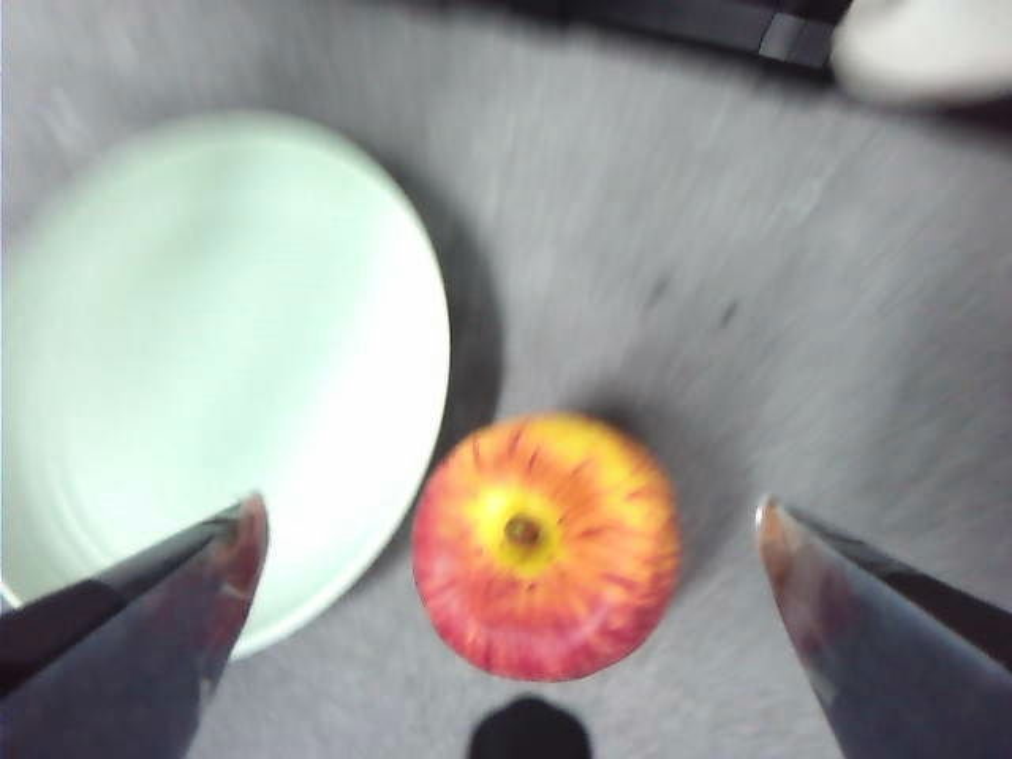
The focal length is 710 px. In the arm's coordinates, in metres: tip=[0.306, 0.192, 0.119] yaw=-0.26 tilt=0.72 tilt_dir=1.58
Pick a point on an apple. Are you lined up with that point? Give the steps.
Apple: pixel (546, 538)
Where the gripper would land, going straight down: (555, 537)
Offset right in the image ~ -0.002 m
Offset up in the image ~ -0.001 m
Image right, in the arm's axes = (cos(yaw), sin(yaw)) = (cos(-0.26), sin(-0.26)) = (0.966, -0.257)
Image up, in the arm's axes = (-sin(yaw), cos(yaw)) = (0.257, 0.966)
Move = offset right * image right + offset up * image up = -0.002 * (0.966, -0.257) + (-0.001) * (0.257, 0.966) = (-0.002, 0.000) m
Target = tip + move = (0.306, 0.192) + (-0.002, 0.000) = (0.304, 0.192) m
Distance to move = sqrt((-0.002)**2 + 0.000**2) = 0.002 m
Lined up (within 0.02 m)? 0.002 < 0.02, so yes
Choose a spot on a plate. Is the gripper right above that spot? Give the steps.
Plate: pixel (226, 328)
Where the gripper would land, going straight down: (555, 537)
Offset right in the image ~ -0.139 m
Offset up in the image ~ 0.087 m
Image right, in the arm's axes = (cos(yaw), sin(yaw)) = (cos(-0.26), sin(-0.26)) = (0.966, -0.257)
Image up, in the arm's axes = (-sin(yaw), cos(yaw)) = (0.257, 0.966)
Move = offset right * image right + offset up * image up = -0.139 * (0.966, -0.257) + 0.087 * (0.257, 0.966) = (-0.112, 0.120) m
Target = tip + move = (0.306, 0.192) + (-0.112, 0.120) = (0.194, 0.312) m
Distance to move = sqrt((-0.112)**2 + 0.120**2) = 0.164 m
Lined up (within 0.02 m)? 0.164 >= 0.02, so no
